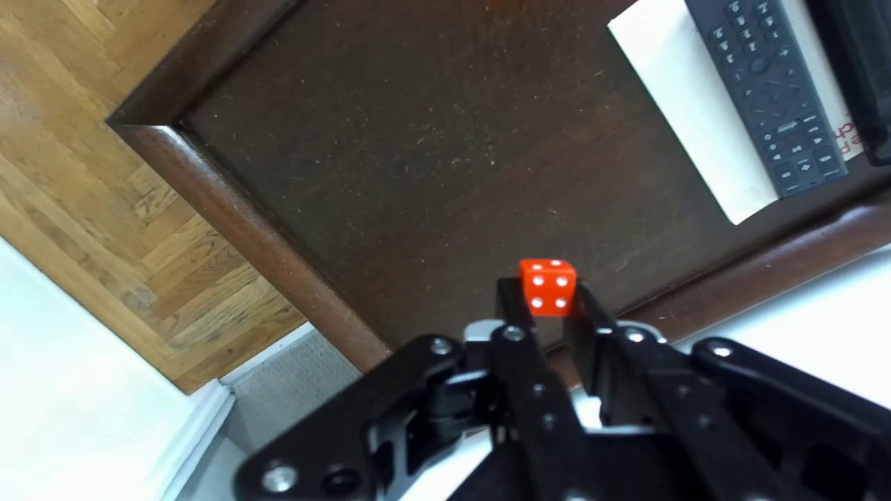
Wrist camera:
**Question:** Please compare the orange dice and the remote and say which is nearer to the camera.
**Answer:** The orange dice

